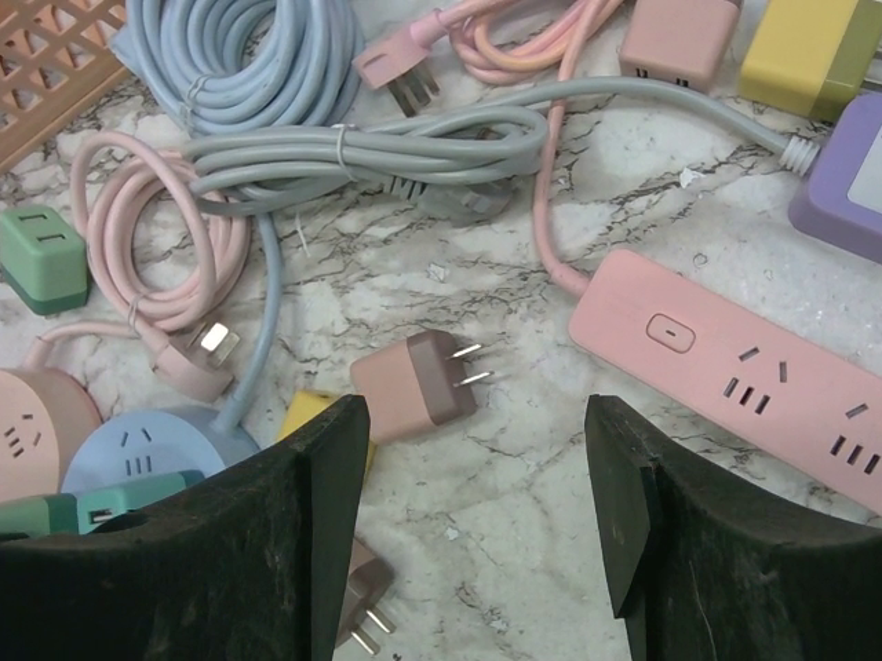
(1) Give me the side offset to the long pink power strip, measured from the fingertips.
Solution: Roughly 12.8 cm right.
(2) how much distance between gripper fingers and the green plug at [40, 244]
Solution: Roughly 28.7 cm.
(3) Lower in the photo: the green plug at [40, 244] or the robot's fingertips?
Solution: In the photo, the robot's fingertips appear lower than the green plug at [40, 244].
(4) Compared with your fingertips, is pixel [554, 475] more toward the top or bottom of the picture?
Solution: Pixel [554, 475] is nearer the bottom of the picture than the fingertips.
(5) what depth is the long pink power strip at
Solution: 21.5 cm or so.
